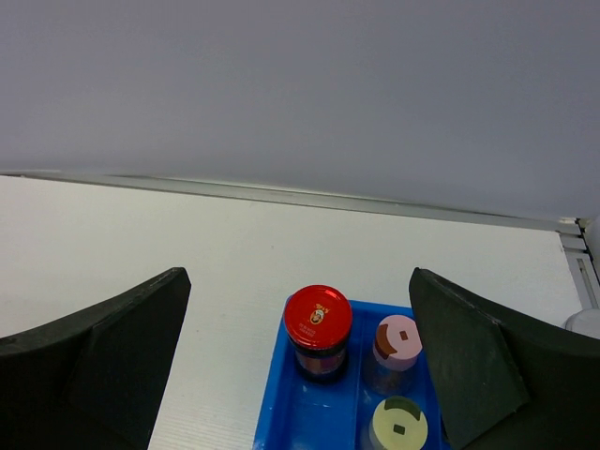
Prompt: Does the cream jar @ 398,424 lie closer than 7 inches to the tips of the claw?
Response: no

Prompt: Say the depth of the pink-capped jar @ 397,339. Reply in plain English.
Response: Around 14.2 inches.

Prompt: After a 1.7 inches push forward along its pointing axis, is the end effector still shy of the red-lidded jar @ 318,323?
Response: yes

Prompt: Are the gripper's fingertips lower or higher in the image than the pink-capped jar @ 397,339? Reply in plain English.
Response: In the image, the gripper's fingertips appear higher than the pink-capped jar @ 397,339.

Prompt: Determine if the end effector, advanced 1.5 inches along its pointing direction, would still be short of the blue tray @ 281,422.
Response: no

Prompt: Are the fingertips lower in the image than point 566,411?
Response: No.

